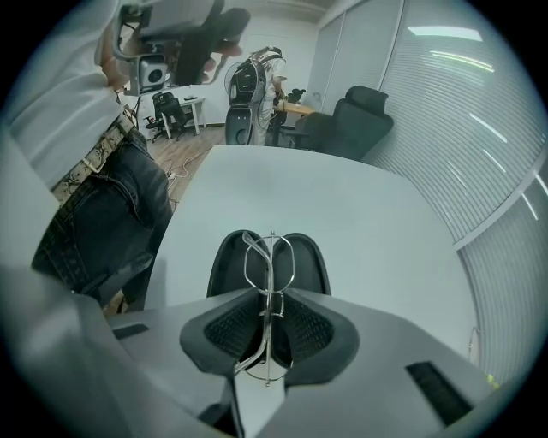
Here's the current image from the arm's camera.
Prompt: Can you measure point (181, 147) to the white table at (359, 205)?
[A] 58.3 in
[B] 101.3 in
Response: B

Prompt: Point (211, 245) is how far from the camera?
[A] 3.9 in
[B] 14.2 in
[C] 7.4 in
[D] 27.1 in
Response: C

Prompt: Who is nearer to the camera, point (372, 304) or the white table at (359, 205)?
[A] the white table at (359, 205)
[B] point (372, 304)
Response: B

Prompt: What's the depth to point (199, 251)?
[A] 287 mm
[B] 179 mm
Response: B

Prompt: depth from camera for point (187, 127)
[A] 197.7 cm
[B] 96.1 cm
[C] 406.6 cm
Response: A

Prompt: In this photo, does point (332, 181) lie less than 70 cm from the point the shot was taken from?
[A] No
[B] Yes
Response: B

